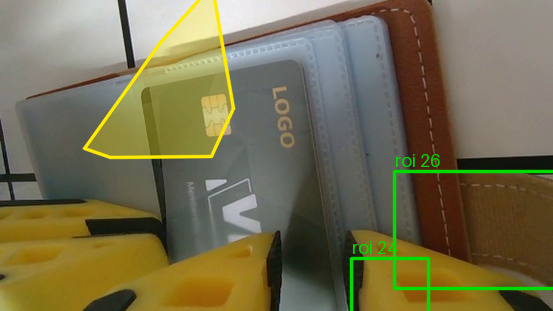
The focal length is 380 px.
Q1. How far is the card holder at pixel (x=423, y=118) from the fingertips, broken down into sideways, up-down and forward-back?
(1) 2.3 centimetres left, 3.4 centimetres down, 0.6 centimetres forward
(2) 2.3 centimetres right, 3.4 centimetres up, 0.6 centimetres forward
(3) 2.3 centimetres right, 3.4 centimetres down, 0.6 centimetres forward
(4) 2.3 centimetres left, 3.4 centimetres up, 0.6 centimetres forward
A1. 2

